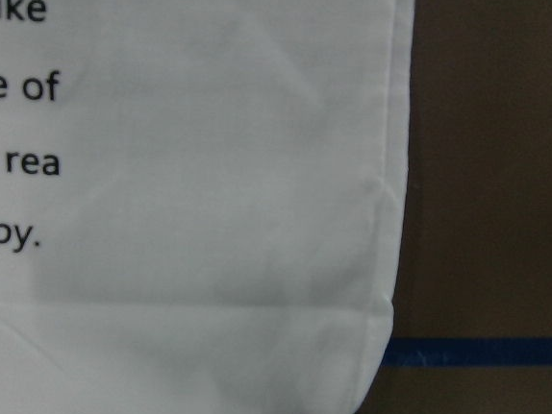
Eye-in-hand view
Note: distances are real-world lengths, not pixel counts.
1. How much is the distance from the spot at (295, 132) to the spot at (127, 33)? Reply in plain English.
Around 5.8 cm, point to point.
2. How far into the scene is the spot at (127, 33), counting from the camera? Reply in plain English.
It's roughly 13.3 cm from the lens.
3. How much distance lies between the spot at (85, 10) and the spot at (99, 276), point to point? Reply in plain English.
The distance is about 8.1 cm.
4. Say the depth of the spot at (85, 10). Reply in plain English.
The camera is 13.2 cm from the spot at (85, 10).
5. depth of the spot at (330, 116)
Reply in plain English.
Estimated at 13.5 cm.
